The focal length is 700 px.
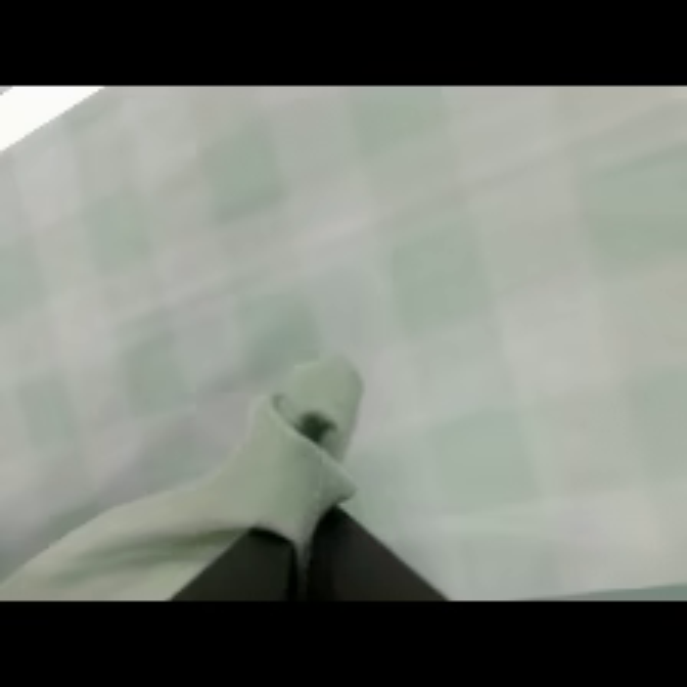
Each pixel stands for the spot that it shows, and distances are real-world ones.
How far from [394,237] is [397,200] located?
1.5 centimetres

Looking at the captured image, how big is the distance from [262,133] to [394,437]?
151mm

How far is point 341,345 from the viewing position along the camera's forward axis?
31.1 cm

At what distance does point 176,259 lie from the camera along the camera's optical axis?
34.8cm

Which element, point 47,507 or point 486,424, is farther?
point 47,507

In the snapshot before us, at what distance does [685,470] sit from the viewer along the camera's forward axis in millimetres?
252

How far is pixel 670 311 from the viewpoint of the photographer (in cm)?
25.1

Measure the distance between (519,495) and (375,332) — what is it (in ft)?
0.29

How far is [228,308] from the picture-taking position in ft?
1.10

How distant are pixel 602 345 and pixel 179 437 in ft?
0.66

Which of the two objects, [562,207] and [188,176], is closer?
[562,207]

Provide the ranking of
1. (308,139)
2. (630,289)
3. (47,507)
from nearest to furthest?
(630,289)
(308,139)
(47,507)

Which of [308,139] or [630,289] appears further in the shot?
[308,139]

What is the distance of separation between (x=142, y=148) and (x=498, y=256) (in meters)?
0.19

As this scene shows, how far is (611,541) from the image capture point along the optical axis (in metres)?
0.27

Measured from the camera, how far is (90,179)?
369mm

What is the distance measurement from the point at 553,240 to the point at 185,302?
0.17 m

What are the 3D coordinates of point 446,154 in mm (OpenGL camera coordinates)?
(60, 92, -284)

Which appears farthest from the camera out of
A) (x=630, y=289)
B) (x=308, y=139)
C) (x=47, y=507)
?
(x=47, y=507)

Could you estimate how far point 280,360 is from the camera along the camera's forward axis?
0.33m

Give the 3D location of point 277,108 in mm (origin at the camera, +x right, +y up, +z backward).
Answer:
(-9, 124, -317)

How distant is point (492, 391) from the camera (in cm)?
28.2

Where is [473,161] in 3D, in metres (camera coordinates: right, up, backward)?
(0.070, 0.088, -0.279)
